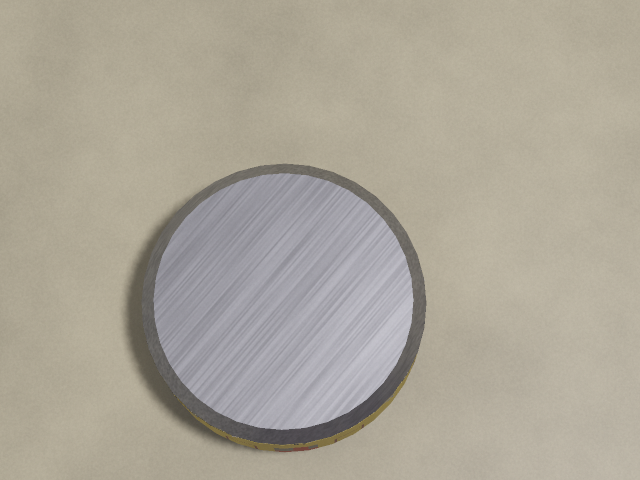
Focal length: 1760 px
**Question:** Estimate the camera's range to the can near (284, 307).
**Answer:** 52.0 cm.

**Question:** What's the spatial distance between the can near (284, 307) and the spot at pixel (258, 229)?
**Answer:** 2.5 cm.

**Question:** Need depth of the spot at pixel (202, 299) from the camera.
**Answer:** 52.0 cm.

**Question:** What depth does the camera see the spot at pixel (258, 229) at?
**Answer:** 52.4 cm.

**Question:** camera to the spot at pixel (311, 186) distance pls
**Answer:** 52.7 cm.

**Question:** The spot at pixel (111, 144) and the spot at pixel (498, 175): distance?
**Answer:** 12.5 cm.

